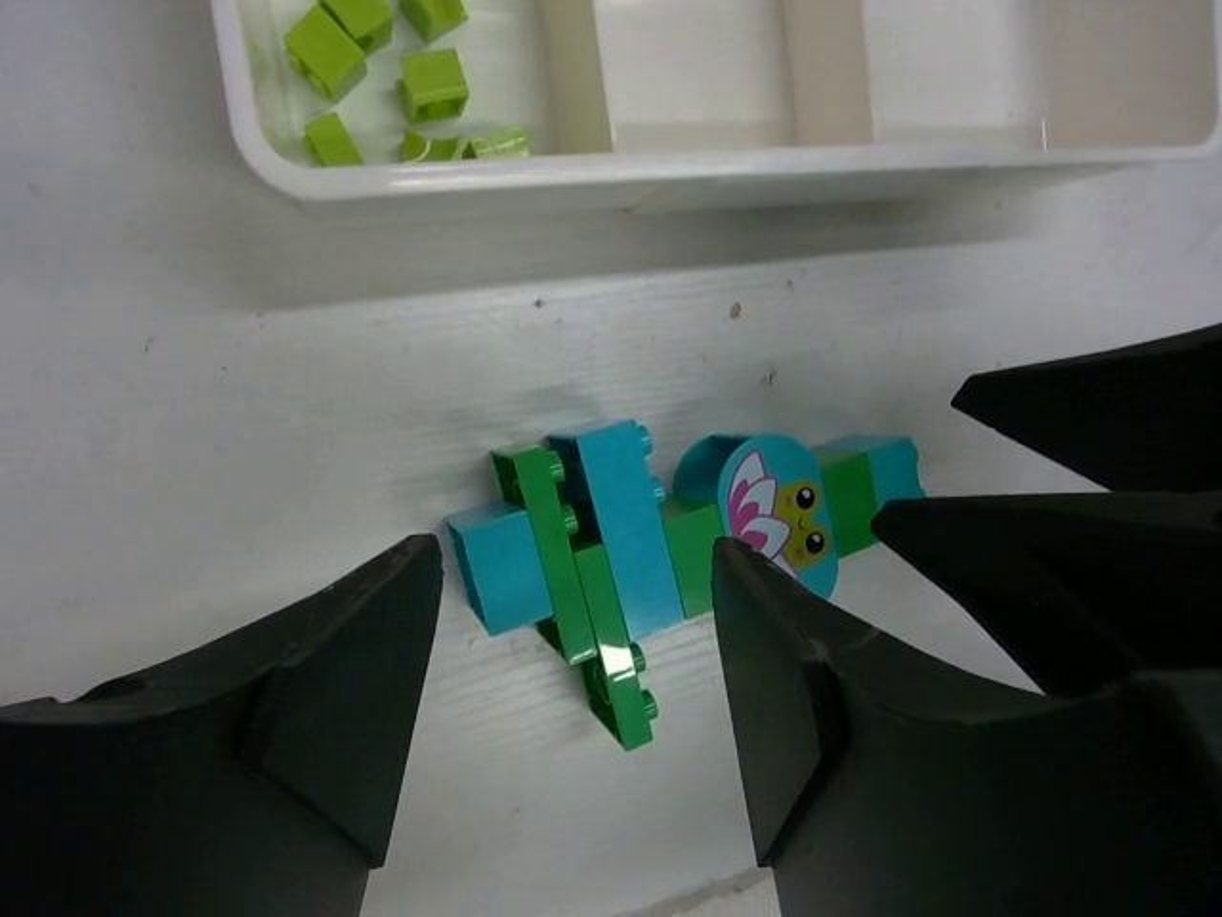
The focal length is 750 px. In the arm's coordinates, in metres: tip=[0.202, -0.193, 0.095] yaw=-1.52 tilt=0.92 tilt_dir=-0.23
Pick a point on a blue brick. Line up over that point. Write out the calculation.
Blue brick: at (493, 539)
Going straight down, the gripper lands at: (519, 523)
Gap right in the image ≈ -0.007 m
Gap up in the image ≈ -0.005 m
Image right, in the arm's axes = (cos(yaw), sin(yaw)) = (cos(-1.52), sin(-1.52)) = (0.051, -0.999)
Image up, in the arm's axes = (-sin(yaw), cos(yaw)) = (0.999, 0.051)
Move = gap right * image right + gap up * image up = -0.007 * (0.051, -0.999) + (-0.005) * (0.999, 0.051) = (-0.005, 0.007) m
Goal = tip + move = (0.202, -0.193) + (-0.005, 0.007) = (0.197, -0.186) m
Distance to move = sqrt((-0.005)^2 + 0.007^2) = 0.009 m
Lined up already (within 0.02 m)? 0.009 < 0.02, so yes
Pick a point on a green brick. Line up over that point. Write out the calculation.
Green brick: at (846, 469)
Going straight down, the gripper lands at: (519, 523)
Gap right in the image ≈ 0.109 m
Gap up in the image ≈ 0.013 m
Image right, in the arm's axes = (cos(yaw), sin(yaw)) = (cos(-1.52), sin(-1.52)) = (0.051, -0.999)
Image up, in the arm's axes = (-sin(yaw), cos(yaw)) = (0.999, 0.051)
Move = gap right * image right + gap up * image up = 0.109 * (0.051, -0.999) + 0.013 * (0.999, 0.051) = (0.019, -0.108) m
Goal = tip + move = (0.202, -0.193) + (0.019, -0.108) = (0.221, -0.301) m
Distance to move = sqrt(0.019^2 + (-0.108)^2) = 0.110 m
Lined up already (within 0.02 m)? 0.110 >= 0.02, so no
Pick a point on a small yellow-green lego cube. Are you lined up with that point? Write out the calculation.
Small yellow-green lego cube: at (329, 58)
Going straight down, the gripper lands at: (519, 523)
Gap right in the image ≈ -0.048 m
Gap up in the image ≈ 0.123 m
Image right, in the arm's axes = (cos(yaw), sin(yaw)) = (cos(-1.52), sin(-1.52)) = (0.051, -0.999)
Image up, in the arm's axes = (-sin(yaw), cos(yaw)) = (0.999, 0.051)
Move = gap right * image right + gap up * image up = -0.048 * (0.051, -0.999) + 0.123 * (0.999, 0.051) = (0.120, 0.054) m
Goal = tip + move = (0.202, -0.193) + (0.120, 0.054) = (0.322, -0.139) m
Distance to move = sqrt(0.120^2 + 0.054^2) = 0.132 m
Lined up (within 0.02 m)? 0.132 >= 0.02, so no
